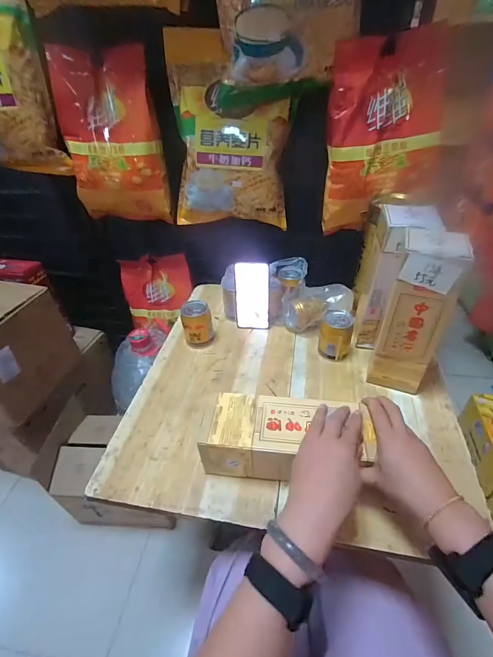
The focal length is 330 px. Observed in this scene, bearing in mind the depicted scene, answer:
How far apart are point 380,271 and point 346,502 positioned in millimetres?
393

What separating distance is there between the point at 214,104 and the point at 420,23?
16.03 inches

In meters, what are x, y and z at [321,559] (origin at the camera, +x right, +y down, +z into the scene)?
(0.069, 0.212, 0.303)

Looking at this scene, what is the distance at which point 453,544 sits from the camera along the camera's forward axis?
1.102ft

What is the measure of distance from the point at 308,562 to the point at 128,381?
75.2 cm

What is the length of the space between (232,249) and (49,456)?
0.728 m

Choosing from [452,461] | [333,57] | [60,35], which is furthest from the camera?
[60,35]

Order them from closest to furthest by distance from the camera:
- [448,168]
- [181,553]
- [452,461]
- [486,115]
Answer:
[452,461] → [181,553] → [486,115] → [448,168]

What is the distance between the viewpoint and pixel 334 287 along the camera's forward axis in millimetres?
703

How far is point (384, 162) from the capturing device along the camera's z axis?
67.1 centimetres

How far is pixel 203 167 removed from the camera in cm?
72.4

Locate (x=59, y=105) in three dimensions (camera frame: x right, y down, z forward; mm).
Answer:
(-407, -488, 711)

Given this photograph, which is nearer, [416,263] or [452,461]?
[416,263]

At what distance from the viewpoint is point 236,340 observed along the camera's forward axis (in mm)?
746

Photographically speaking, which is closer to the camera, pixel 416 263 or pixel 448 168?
pixel 416 263

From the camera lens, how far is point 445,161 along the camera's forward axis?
5.615 feet

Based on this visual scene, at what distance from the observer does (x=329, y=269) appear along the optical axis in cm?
88.6

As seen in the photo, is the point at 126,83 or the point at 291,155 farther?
the point at 291,155

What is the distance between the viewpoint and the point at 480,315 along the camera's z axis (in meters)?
1.354

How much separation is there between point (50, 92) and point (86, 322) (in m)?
0.650

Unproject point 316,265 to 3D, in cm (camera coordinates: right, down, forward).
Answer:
(19.4, -17.7, 90.2)

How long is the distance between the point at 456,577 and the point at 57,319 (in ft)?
3.267

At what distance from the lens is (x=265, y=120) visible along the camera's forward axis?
671mm
